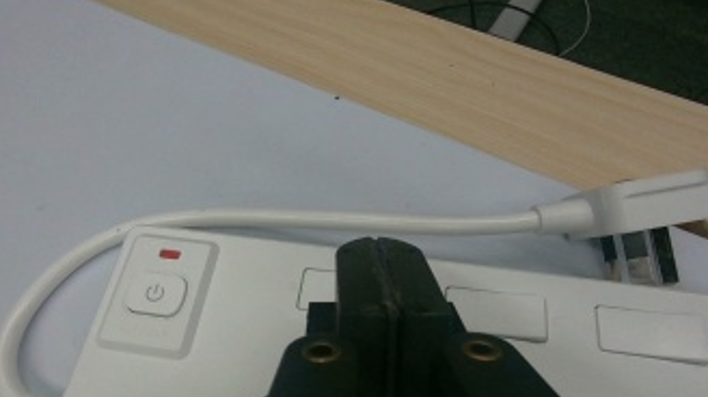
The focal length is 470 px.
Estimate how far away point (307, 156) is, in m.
0.201
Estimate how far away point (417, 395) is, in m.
0.076
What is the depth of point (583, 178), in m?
0.217
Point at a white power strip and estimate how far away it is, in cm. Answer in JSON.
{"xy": [635, 348], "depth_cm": 13.2}
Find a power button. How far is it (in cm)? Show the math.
Location: (154, 298)
Edges: (128, 291), (184, 298)
Size in the image = √((184 - 128)² + (298 - 291)²) = 56 px
Actual size ≈ 1.8 cm
Distance = focal length · actual size / size in the image = 470 · 1.8 / 56 = 15.1 cm
